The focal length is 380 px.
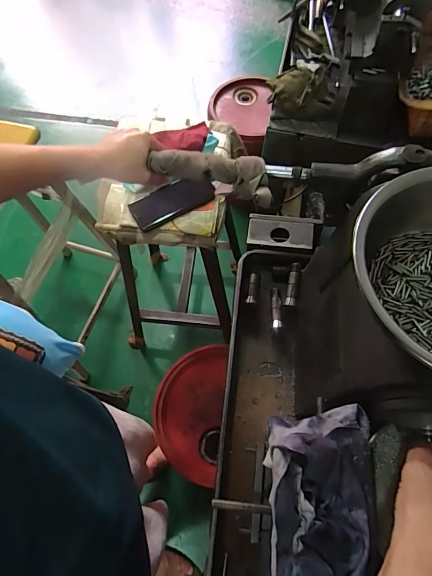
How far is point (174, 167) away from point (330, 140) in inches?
16.70

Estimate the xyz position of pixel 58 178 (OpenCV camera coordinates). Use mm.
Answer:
(-179, -125, 434)

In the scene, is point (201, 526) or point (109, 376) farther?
point (109, 376)

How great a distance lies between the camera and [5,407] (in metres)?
0.27

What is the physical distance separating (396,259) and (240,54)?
2.11 metres

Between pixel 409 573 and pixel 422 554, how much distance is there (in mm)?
14

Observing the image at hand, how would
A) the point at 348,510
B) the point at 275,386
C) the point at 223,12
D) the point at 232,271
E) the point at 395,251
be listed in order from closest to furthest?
the point at 348,510, the point at 395,251, the point at 275,386, the point at 232,271, the point at 223,12

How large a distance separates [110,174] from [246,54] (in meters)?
1.93

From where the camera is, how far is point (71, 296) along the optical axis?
143.3 cm

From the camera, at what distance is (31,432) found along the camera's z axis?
0.919 feet

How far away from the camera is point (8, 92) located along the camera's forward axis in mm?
2019

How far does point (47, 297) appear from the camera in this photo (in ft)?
4.67

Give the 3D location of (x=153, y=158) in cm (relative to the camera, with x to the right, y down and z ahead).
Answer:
(-8.0, -16.8, 49.2)

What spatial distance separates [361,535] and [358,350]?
0.16 m

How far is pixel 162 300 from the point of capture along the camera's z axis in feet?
4.61

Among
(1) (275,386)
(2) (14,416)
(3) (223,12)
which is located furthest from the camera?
(3) (223,12)

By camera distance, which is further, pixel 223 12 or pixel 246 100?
pixel 223 12

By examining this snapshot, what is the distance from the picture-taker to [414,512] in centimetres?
25.7

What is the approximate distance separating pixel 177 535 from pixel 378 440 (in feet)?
3.02

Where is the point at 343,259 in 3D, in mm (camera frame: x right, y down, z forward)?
(151, -34, 452)

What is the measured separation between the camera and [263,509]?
13.32 inches

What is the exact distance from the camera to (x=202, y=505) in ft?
3.65

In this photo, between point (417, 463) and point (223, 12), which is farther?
point (223, 12)
